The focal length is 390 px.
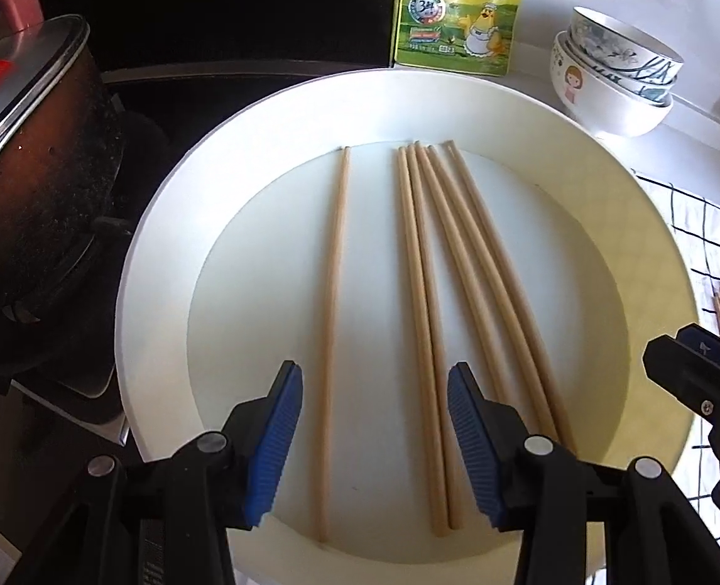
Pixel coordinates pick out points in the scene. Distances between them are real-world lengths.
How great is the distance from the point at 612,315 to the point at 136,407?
0.256m

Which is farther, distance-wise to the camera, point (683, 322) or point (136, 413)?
point (683, 322)

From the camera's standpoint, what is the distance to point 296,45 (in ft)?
1.057

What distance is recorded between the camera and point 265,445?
0.083 meters

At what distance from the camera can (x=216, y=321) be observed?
0.197 m

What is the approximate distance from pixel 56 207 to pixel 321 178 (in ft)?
0.541

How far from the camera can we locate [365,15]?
28.5 centimetres

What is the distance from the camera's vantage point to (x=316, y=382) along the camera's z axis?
0.185 m

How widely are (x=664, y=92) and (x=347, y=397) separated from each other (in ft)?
1.189

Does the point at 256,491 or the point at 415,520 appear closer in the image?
the point at 256,491

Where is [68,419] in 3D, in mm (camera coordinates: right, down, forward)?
(-191, 85, 188)

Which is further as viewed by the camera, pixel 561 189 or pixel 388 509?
pixel 561 189

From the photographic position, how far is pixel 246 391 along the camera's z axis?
7.15 inches

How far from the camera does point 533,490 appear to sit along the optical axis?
0.067m

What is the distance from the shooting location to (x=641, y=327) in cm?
18.6

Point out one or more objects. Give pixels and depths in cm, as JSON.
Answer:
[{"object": "yellow seasoning pouch", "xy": [458, 3], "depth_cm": 29.7}, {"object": "big white plate", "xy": [156, 255], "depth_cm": 16.7}]

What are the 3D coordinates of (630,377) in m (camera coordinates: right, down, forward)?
(0.159, 0.053, 0.183)

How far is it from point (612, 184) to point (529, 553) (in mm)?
225
